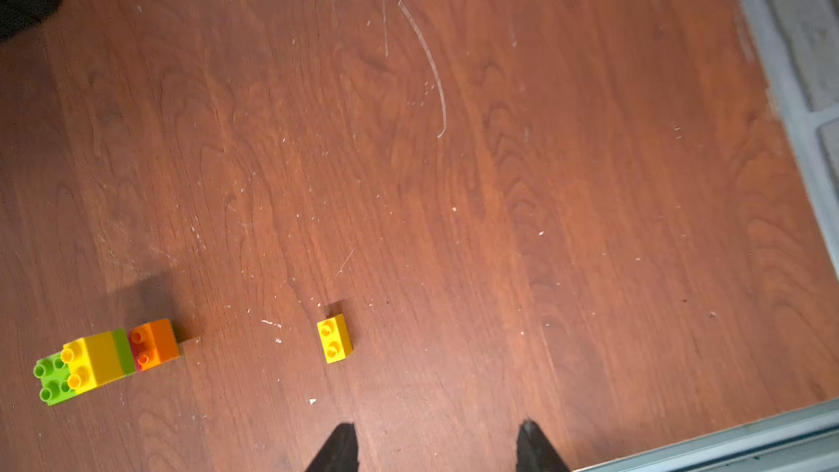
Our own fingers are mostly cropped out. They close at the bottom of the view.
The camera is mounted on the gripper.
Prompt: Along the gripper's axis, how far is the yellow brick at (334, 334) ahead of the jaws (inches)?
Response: It's 6.3 in.

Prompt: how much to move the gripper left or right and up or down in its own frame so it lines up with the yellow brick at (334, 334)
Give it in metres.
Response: In the gripper frame, pointing the fingers straight at the yellow brick at (334, 334) calls for a shift of 0.085 m to the left and 0.100 m down.

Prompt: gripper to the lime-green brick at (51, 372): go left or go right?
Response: That's left.

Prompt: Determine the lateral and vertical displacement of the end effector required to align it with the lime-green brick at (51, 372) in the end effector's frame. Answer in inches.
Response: Shift 11.0 in to the left and 4.1 in down.

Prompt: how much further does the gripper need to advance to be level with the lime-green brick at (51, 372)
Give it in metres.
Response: Around 0.124 m forward.

